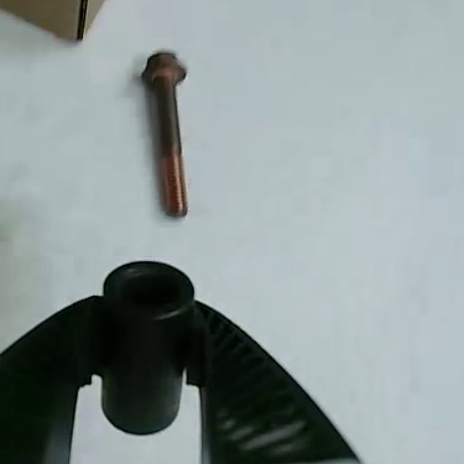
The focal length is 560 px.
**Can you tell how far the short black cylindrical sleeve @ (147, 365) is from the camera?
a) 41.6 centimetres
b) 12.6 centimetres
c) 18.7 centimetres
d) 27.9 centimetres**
b

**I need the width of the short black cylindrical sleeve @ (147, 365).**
2.2 centimetres

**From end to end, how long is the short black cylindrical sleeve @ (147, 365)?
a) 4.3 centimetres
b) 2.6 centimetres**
a

